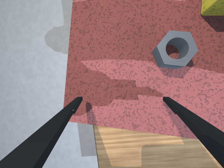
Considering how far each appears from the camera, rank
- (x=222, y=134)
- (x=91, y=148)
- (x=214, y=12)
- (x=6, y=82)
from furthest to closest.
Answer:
1. (x=6, y=82)
2. (x=91, y=148)
3. (x=214, y=12)
4. (x=222, y=134)

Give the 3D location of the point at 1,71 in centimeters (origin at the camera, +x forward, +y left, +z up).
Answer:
(115.0, 127.1, 14.7)

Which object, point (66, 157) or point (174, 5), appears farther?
point (66, 157)

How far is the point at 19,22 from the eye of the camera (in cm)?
112.7

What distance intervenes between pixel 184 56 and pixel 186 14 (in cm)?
6.4

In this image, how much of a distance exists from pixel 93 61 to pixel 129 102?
0.077m

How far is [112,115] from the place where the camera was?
140mm

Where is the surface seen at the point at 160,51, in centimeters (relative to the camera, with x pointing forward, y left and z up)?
(11.4, -5.6, 3.7)

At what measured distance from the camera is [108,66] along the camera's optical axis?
141mm

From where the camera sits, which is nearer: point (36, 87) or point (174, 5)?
point (174, 5)

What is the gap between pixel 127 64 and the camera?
0.454 ft

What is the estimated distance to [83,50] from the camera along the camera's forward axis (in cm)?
14.5

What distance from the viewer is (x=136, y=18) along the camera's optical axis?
137 millimetres

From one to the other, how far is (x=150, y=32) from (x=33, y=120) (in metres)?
1.420

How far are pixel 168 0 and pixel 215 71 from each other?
0.359 ft

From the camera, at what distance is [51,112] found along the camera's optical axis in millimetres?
1085

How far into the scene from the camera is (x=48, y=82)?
3.573 feet

